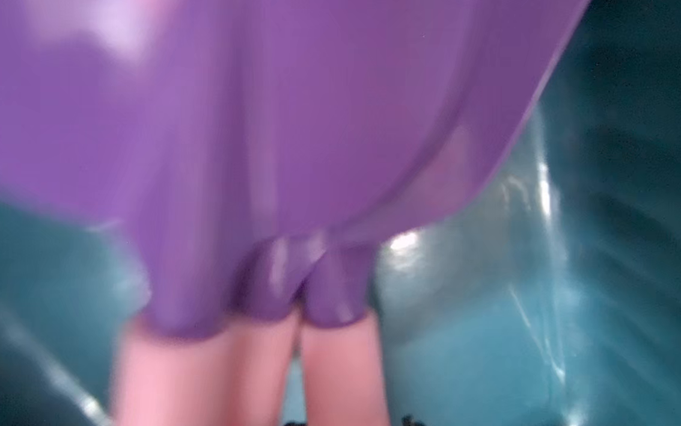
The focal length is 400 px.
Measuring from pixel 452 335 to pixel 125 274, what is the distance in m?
0.086

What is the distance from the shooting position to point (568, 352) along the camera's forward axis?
0.120 meters

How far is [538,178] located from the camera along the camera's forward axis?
97 mm

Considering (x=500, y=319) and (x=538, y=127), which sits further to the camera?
(x=500, y=319)

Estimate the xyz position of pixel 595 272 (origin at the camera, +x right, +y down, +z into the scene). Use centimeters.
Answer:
(6.7, 1.5, 10.4)

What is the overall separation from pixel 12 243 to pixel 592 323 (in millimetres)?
146

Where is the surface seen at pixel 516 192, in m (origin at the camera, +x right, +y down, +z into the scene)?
(0.043, -0.005, 0.098)

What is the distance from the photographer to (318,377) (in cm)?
8.1

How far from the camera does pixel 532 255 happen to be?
0.348ft

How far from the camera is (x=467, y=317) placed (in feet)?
0.369

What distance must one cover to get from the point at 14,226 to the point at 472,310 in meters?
0.112

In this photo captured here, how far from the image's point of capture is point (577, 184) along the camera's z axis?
0.097 metres

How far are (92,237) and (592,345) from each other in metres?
0.133

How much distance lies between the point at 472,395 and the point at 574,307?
39 mm

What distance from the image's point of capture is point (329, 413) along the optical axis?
0.081 m

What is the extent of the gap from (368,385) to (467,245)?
42 millimetres

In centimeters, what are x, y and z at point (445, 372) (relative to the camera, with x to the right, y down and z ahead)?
(3.2, 4.4, 12.0)

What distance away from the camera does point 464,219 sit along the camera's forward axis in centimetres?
10.0

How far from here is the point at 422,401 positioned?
0.124 meters
